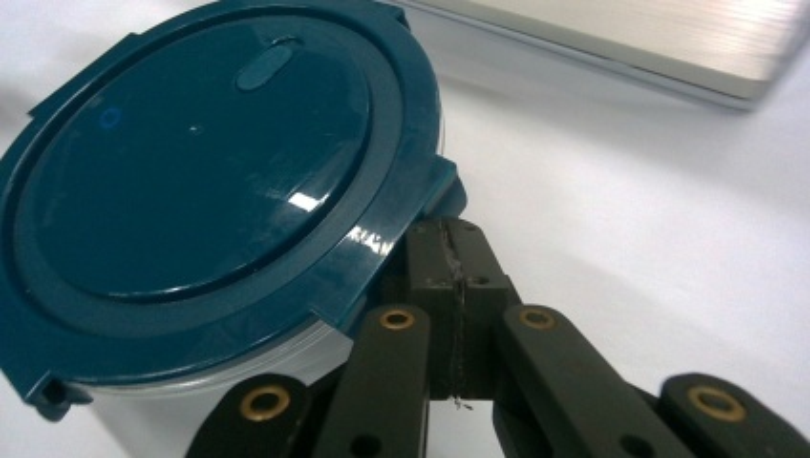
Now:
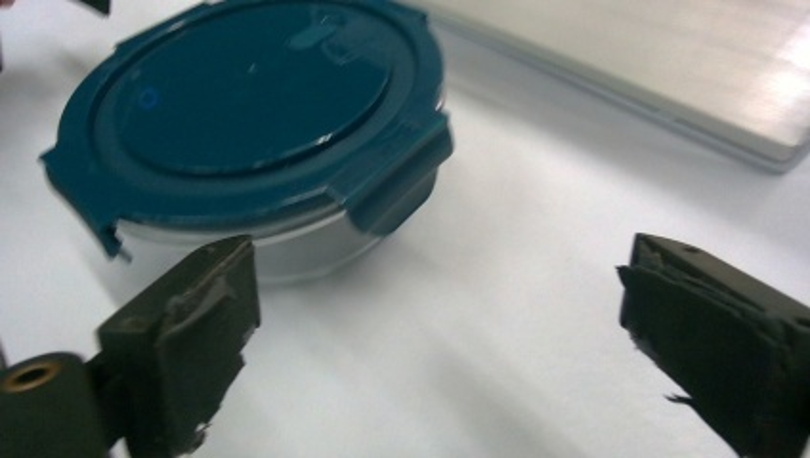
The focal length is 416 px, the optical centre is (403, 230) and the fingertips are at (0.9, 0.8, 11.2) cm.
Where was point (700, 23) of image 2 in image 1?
out of view
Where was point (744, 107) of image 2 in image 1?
[702, 42]
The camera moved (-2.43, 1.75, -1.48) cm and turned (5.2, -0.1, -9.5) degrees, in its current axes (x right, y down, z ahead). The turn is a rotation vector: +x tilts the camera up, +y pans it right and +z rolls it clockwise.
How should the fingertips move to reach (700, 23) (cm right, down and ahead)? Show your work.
Same point in image 1: out of view, so can't triangulate
Depth by eye: about 25.2 cm
Right of the camera: about 18.2 cm
Down from the camera: about -12.7 cm
From the fingertips = (right, down, depth) - fingertips = (18.2, -12.7, 25.2) - (0.9, 0.8, 11.2) = (17.3, -13.5, 14.0) cm
Would the fingertips close on that exact spot? no
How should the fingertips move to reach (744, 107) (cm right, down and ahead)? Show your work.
Same point in image 1: (702, 42)
Lens distortion: small
Without the rotation = (702, 42) rotated by (-5.2, 0.1, 9.5) degrees = (717, 135)
Shift in y = 135 - 107 = 28 px
Pixels from centre = 135 - 230 = -95 px
Depth = (focal length * move down - pixels from centre * move ahead) / shift = (416 * 1.75 - (-95) * (-1.48)) / 28 = (728 - 140.6) / 28 = 587.4 / 28 = 21.0 cm
Right of the camera: about 17.4 cm
Down from the camera: about -6.3 cm
From the fingertips = (right, down, depth) - fingertips = (17.4, -6.3, 21.0) - (0.9, 0.8, 11.2) = (16.5, -7.1, 9.8) cm
Would the fingertips close on that exact spot? no
